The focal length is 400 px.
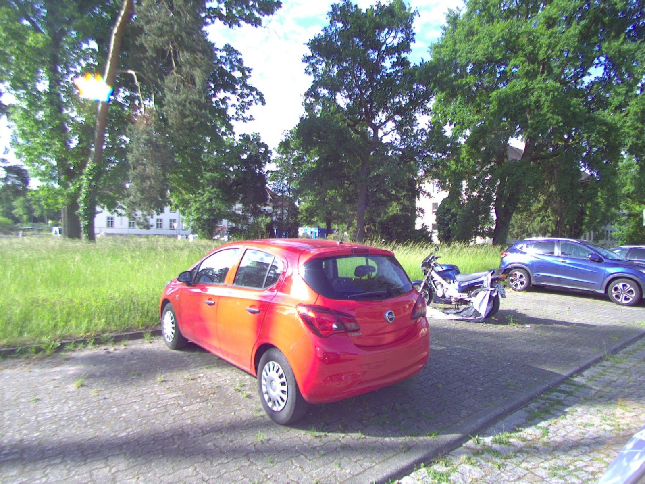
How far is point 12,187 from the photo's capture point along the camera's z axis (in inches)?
1332

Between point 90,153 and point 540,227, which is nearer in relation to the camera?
point 90,153

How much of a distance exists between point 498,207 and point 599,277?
22.4 metres

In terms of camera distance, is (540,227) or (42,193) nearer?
(42,193)

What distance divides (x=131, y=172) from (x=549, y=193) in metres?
44.3

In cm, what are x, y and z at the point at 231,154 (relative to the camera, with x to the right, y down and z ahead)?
(-1154, -1071, 5084)

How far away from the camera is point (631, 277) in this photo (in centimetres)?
982

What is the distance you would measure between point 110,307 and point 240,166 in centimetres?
5527

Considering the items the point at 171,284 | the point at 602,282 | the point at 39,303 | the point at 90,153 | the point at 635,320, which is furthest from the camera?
the point at 90,153

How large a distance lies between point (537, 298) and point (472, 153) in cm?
2768

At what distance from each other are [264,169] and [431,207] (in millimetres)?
32171

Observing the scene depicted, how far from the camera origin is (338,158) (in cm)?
2938

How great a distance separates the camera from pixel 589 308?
29.6ft

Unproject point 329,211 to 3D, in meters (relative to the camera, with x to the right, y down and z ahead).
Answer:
(0.44, -1.87, 25.39)

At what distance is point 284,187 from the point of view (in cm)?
5120

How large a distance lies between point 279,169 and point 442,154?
27.1m

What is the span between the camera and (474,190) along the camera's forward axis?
34.5 metres

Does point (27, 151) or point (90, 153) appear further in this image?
point (27, 151)

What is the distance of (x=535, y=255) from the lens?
37.9ft

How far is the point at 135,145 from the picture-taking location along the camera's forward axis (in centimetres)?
1905

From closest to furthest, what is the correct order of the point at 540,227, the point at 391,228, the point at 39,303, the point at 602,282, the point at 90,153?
1. the point at 39,303
2. the point at 602,282
3. the point at 90,153
4. the point at 391,228
5. the point at 540,227

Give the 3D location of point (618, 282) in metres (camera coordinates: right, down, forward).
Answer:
(7.46, 0.98, 10.01)

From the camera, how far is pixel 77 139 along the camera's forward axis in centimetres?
2541
